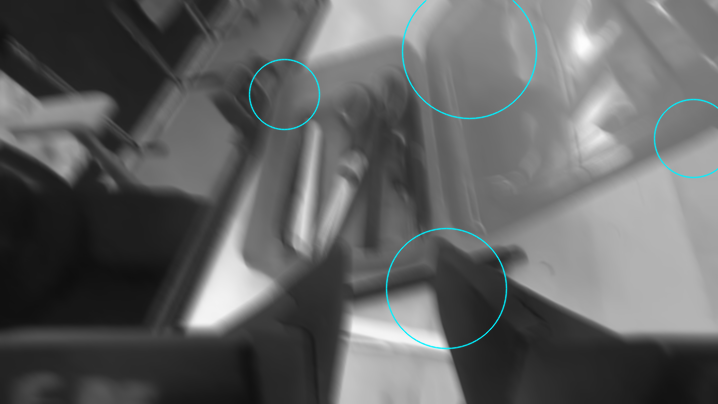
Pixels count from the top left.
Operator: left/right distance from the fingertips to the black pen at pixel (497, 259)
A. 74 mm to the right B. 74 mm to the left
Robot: A
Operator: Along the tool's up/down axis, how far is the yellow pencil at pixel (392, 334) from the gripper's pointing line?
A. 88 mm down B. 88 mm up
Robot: A
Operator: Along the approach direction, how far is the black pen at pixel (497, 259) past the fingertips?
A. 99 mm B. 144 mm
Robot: A
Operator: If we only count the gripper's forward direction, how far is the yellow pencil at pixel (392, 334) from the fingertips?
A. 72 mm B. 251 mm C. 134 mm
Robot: A
